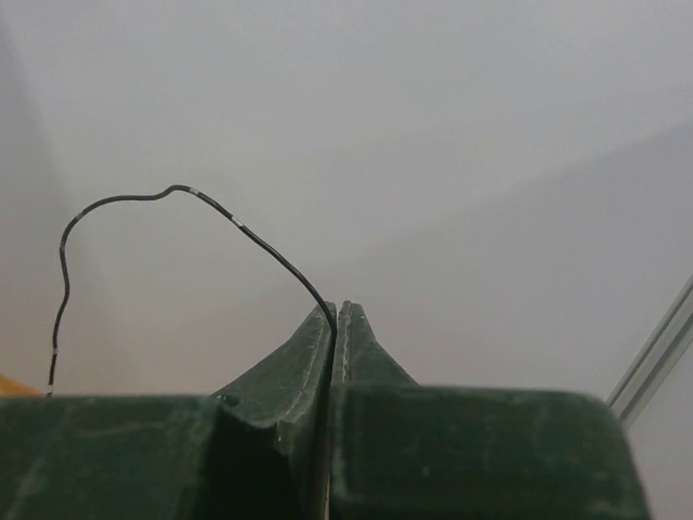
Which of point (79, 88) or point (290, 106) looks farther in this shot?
point (79, 88)

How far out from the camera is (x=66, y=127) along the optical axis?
69.7 centimetres

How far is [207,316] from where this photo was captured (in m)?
0.750

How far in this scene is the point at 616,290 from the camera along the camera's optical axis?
613 millimetres

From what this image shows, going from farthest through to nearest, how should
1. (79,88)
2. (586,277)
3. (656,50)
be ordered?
(79,88)
(586,277)
(656,50)

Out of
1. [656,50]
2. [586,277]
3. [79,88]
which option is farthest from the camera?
[79,88]

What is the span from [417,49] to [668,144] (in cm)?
32.5

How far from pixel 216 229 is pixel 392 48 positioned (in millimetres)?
357

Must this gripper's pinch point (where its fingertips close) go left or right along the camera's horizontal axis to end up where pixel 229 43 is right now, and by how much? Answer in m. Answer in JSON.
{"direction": "left", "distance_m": 0.151}

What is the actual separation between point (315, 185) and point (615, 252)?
409 millimetres

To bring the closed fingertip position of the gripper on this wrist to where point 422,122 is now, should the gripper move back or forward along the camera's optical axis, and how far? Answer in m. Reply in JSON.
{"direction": "forward", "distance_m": 0.449}

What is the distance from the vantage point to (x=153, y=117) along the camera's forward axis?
0.666 m

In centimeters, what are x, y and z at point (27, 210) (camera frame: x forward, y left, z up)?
(75.5, 51.9, 8.0)

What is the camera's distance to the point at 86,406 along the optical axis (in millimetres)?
33

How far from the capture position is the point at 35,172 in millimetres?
731

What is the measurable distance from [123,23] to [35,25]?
0.464ft

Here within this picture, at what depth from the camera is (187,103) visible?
650mm

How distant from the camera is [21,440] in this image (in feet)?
0.104

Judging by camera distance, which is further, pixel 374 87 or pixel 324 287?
pixel 324 287

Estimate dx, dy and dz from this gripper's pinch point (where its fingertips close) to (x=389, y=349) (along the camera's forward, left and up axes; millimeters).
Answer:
(556, -69, -118)

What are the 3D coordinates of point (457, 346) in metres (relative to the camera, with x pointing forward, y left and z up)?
(0.682, -0.164, -0.127)

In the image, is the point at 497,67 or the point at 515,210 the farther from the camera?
the point at 515,210

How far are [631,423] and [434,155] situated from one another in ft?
1.474

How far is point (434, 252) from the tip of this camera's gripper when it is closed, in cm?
51.4

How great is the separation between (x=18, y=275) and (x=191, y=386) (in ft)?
1.159

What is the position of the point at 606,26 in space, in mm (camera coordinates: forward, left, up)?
(526, -301, 269)

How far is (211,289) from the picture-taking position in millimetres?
734
